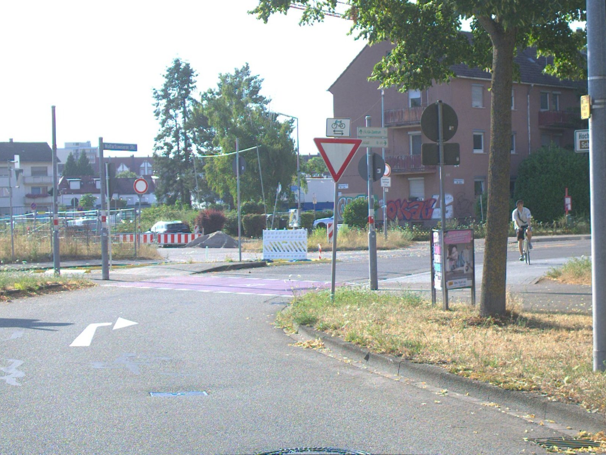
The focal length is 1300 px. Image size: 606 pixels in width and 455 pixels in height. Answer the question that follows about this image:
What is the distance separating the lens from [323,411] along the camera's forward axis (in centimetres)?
1011

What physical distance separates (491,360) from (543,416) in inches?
114

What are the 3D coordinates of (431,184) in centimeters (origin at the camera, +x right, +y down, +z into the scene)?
(776, -260, 7838)

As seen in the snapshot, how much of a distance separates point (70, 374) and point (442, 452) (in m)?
5.48

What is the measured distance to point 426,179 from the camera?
258ft

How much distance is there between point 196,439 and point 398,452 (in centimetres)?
142

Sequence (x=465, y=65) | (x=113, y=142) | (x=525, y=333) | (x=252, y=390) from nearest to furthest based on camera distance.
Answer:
1. (x=252, y=390)
2. (x=525, y=333)
3. (x=465, y=65)
4. (x=113, y=142)

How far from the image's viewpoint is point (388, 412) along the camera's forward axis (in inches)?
402

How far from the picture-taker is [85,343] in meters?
16.2

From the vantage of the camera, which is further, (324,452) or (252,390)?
(252,390)

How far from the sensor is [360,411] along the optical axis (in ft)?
33.2

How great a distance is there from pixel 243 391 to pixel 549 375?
2.70 m

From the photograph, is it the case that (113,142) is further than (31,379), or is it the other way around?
(113,142)

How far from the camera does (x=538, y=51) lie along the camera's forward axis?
18.5 meters

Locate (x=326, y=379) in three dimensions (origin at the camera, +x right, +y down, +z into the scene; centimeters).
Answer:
(22, 143, 1232)

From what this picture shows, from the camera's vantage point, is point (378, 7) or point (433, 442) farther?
point (378, 7)

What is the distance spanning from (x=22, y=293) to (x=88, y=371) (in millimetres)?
13545

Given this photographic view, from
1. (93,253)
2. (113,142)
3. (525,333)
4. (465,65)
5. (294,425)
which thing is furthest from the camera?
(93,253)

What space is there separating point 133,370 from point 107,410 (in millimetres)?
2734

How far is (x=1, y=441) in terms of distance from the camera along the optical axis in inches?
354

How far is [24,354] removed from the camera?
1487 centimetres

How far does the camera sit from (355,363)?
538 inches

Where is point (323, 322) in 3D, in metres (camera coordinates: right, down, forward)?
(0.27, 1.25, 17.17)
